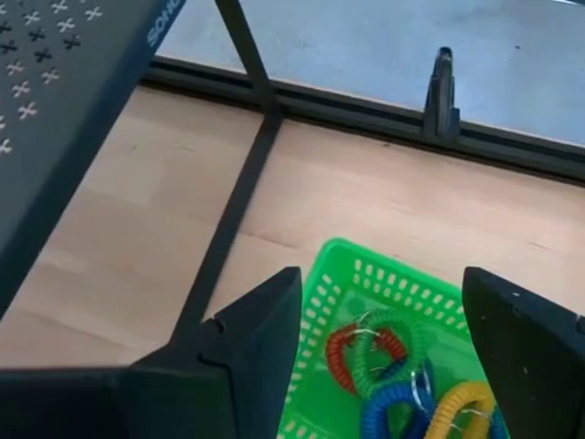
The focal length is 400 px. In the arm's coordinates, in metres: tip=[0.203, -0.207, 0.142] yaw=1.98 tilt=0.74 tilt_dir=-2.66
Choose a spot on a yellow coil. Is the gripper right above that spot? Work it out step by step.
Yellow coil: at (469, 392)
Going straight down, the gripper lands at: (382, 336)
Error right in the image ~ 0.046 m
Error up in the image ~ -0.031 m
Image right, in the arm's axes = (cos(yaw), sin(yaw)) = (cos(1.98), sin(1.98)) = (-0.398, 0.917)
Image up, in the arm's axes = (-sin(yaw), cos(yaw)) = (-0.917, -0.398)
Move = error right * image right + error up * image up = 0.046 * (-0.398, 0.917) + (-0.031) * (-0.917, -0.398) = (0.010, 0.055) m
Goal = tip + move = (0.203, -0.207) + (0.010, 0.055) = (0.213, -0.152) m
Length of the move = sqrt(0.010**2 + 0.055**2) = 0.056 m
Lined up (within 0.02 m)? 0.056 >= 0.02, so no
